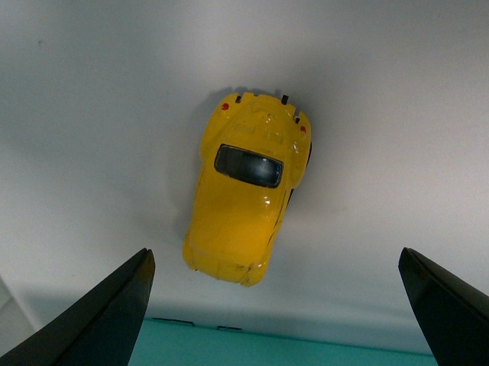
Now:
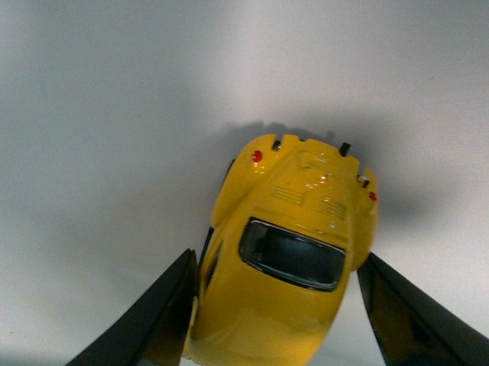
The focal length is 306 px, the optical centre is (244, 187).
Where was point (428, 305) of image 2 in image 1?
on the gripper
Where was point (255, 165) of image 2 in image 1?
[224, 112]
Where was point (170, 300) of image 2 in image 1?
on the gripper
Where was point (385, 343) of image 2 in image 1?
on the gripper
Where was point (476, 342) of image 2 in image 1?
on the gripper
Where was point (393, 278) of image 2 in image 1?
on the gripper
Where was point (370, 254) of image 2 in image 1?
on the gripper
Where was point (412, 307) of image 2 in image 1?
on the gripper
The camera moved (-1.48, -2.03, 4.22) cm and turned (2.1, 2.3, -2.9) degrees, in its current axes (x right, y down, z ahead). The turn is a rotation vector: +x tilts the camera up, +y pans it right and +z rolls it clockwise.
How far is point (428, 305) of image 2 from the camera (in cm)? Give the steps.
Same point in image 1: it moves with the camera, so can't triangulate
Estimated depth ≈ 7.2 cm
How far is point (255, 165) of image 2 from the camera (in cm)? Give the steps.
Same point in image 1: (224, 112)
Lens distortion: small
Without the rotation = (224, 112) rotated by (-2.1, -2.3, 2.9) degrees = (215, 122)
Shift in y = 122 - 165 = -43 px
Pixels from centre = 122 - 187 = -65 px
Depth = (focal length · move down - pixels from centre · move ahead) / shift = (306 · (-2.03) - (-65) · 4.22) / (-43) = (-621.18 - (-274.3)) / (-43) = -346.88 / (-43) = 8.1 cm
